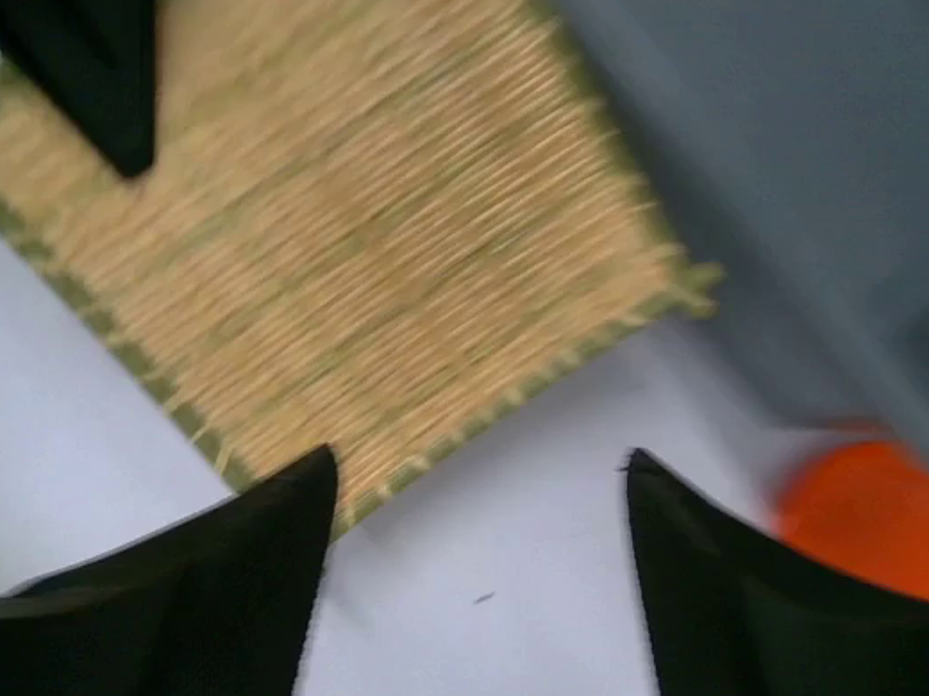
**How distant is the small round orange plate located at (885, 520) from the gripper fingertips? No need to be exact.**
34 centimetres.

